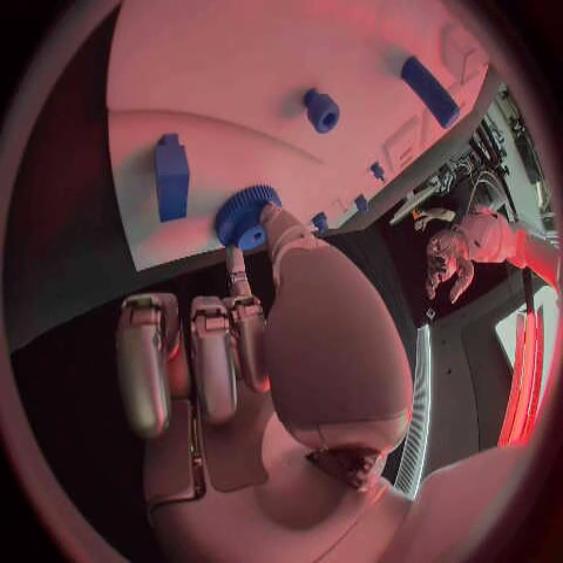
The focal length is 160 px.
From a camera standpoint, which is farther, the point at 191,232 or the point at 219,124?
the point at 191,232

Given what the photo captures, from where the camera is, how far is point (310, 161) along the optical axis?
114mm

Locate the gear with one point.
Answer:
(243, 215)

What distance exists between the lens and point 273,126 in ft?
0.201

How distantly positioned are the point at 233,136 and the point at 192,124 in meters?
0.023

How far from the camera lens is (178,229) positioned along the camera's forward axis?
0.102 meters

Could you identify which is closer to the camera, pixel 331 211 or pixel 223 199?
pixel 223 199

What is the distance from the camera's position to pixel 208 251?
16.0 cm

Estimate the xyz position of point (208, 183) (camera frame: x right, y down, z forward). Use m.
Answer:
(-0.043, -0.049, 0.085)

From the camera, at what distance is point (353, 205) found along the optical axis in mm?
277

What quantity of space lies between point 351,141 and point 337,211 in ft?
0.519

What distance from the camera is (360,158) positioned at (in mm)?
140

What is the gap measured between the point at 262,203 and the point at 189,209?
55 millimetres

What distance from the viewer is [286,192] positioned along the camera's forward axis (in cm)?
14.0

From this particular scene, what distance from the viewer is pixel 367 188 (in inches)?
8.93

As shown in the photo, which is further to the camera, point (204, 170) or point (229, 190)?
point (229, 190)

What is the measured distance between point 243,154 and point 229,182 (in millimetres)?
19

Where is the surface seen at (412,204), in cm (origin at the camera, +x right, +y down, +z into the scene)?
(125.9, -57.7, 108.5)
